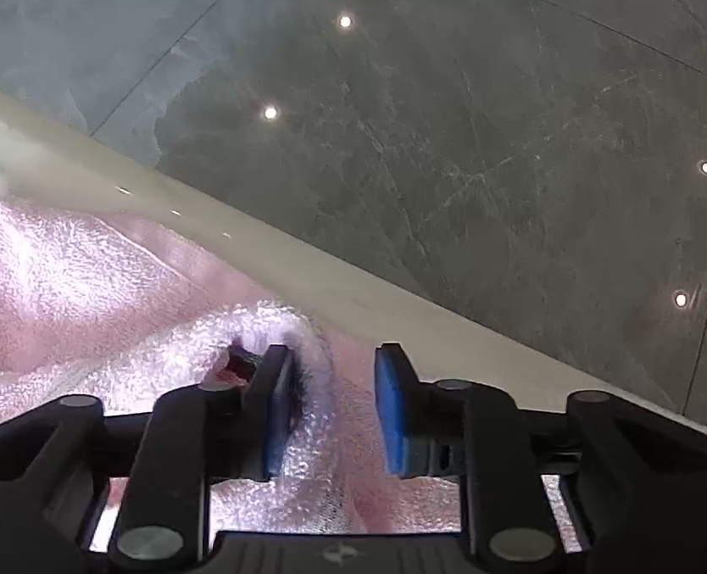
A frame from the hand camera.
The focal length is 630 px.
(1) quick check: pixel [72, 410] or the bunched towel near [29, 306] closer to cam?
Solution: pixel [72, 410]
